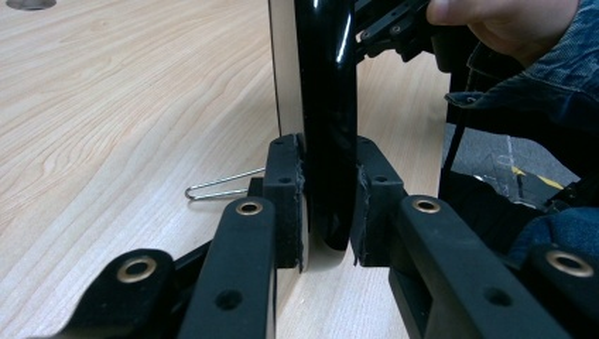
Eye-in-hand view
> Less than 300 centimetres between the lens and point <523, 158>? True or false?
true
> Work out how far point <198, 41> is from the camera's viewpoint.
The camera is 37.1 centimetres from point <198, 41>.
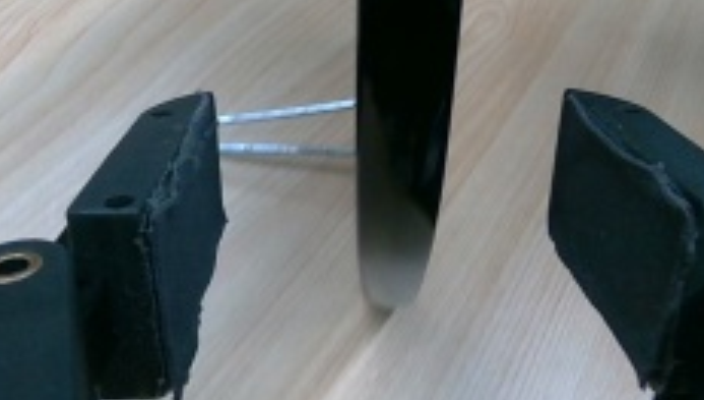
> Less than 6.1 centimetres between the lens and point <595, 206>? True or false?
false
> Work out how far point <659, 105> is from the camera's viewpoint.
The camera is 29.4 centimetres from point <659, 105>.
